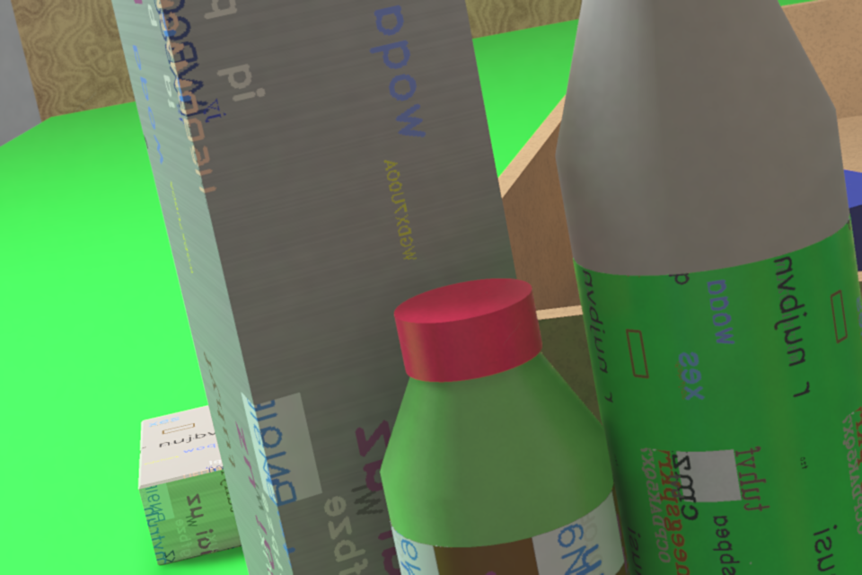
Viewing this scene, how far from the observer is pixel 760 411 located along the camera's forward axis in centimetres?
34.3

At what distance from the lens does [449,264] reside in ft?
1.26

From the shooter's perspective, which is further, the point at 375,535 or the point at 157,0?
the point at 375,535

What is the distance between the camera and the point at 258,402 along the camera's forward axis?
0.38m

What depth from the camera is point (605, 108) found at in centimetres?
33.9

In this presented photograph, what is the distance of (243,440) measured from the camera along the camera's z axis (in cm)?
40.4

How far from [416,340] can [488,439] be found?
0.084 feet

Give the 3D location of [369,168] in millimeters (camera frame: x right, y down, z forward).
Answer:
(-14, -27, 375)

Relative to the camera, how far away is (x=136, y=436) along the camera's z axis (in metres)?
0.69

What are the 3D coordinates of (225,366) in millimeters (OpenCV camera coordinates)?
(-49, 19, 400)

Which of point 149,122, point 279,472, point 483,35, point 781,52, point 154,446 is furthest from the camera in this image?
point 483,35

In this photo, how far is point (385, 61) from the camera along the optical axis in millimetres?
372

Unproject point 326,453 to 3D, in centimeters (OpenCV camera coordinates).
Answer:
(-2.4, 3.8, 38.4)

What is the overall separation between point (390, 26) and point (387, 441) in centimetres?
9.5

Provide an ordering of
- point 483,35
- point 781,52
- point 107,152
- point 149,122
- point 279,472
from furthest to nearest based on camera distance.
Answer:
point 483,35, point 107,152, point 149,122, point 279,472, point 781,52

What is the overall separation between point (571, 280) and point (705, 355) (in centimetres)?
41.0

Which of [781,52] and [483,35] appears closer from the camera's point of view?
[781,52]

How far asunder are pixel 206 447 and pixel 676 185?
0.895 feet

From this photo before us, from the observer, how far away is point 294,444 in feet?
1.25

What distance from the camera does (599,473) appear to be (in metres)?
0.35

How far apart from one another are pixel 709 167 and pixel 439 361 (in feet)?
0.22

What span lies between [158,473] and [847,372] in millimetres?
269
